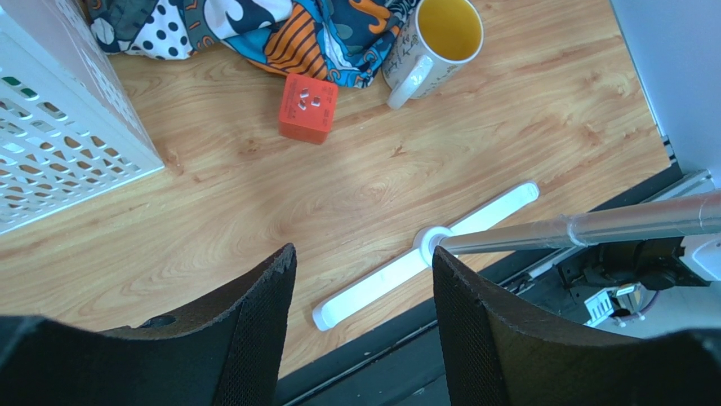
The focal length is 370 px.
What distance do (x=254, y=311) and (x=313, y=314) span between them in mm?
352

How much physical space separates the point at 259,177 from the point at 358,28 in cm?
21.6

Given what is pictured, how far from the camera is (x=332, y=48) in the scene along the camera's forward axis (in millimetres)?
445

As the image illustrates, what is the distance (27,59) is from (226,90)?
11.08 inches

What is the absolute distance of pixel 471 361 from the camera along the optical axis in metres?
0.093

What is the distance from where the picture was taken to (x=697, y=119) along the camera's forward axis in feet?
2.117

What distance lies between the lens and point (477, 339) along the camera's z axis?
0.088 m

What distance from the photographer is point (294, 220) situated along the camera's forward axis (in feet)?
1.515

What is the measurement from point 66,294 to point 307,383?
0.932ft

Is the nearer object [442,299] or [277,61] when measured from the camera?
[442,299]

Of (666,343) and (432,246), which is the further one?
(432,246)

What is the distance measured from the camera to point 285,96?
0.412 meters

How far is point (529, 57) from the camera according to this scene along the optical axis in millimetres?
597

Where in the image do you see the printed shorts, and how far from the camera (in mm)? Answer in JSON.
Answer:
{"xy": [279, 34], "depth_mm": 427}

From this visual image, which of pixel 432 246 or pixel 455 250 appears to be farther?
pixel 432 246

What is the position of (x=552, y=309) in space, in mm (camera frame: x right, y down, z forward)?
(286, 158, 557)

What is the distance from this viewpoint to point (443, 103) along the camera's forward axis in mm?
541

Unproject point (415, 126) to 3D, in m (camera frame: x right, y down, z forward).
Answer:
(0.071, -0.114, 0.523)
